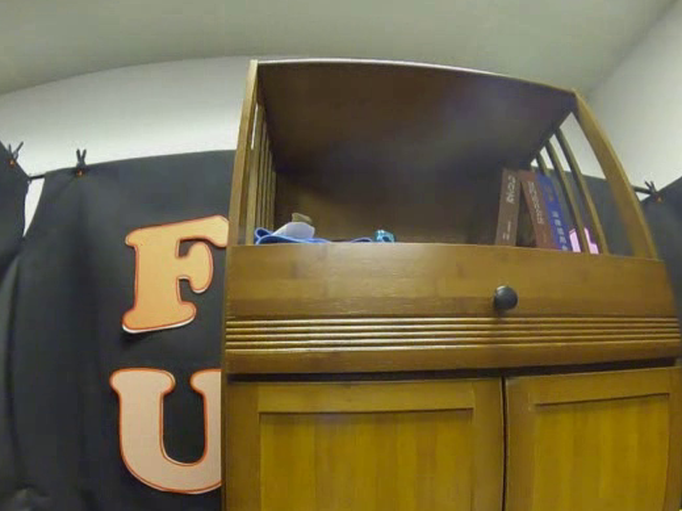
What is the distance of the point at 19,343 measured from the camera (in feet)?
2.65

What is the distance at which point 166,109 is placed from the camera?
1.70 m

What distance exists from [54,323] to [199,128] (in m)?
1.15

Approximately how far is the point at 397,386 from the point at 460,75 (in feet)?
2.08

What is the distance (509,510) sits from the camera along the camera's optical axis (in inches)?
12.88

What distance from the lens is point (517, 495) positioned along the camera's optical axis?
0.33 meters

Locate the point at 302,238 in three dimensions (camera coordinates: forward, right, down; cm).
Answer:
(57.5, -5.1, -2.7)

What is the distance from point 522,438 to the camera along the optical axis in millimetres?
358

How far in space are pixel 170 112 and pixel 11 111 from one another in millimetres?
1045

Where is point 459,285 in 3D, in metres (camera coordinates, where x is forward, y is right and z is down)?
(0.415, 0.120, 0.031)

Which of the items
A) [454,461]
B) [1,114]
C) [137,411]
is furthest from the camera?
[1,114]

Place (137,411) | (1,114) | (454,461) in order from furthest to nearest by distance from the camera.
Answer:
(1,114) > (137,411) > (454,461)

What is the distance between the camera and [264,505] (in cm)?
32.6

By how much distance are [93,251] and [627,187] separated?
1.14 metres

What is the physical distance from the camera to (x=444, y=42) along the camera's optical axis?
199.8 centimetres

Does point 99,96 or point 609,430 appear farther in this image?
point 99,96

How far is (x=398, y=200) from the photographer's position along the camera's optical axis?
91.9 centimetres

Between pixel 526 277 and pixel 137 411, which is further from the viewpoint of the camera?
pixel 137 411

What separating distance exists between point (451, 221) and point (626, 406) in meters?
0.61

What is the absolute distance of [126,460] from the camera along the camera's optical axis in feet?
2.41

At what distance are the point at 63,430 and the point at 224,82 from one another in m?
1.72

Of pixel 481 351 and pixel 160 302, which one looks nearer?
pixel 481 351

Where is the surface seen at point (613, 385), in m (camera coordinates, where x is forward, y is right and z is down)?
(0.377, 0.307, 0.141)
